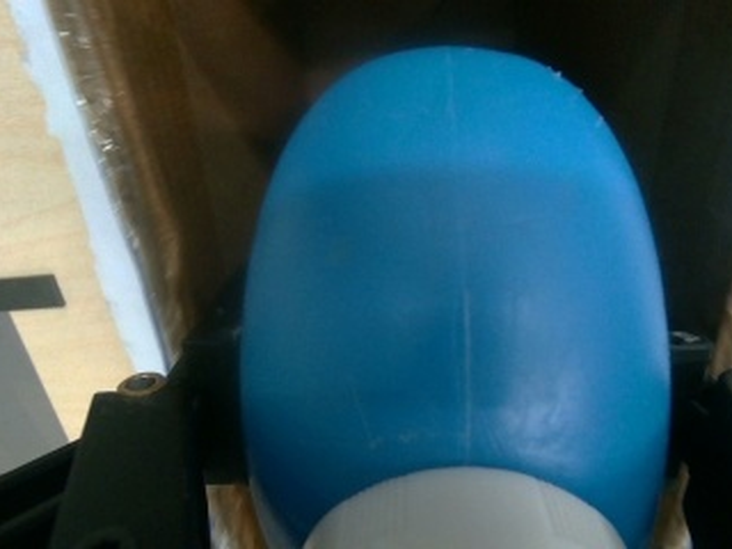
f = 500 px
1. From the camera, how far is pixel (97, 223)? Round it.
Looks like 10 in.
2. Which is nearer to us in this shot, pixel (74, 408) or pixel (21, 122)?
Going with pixel (21, 122).
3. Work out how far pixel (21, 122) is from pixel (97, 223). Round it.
2 in
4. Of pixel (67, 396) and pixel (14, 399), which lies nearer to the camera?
Pixel (67, 396) is in front.
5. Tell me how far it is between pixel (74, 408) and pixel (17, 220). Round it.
Roughly 5 in.
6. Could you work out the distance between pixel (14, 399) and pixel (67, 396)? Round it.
42 in
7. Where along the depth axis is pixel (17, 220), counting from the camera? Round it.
It's about 11 in away.
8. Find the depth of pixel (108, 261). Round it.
Estimated at 11 in.
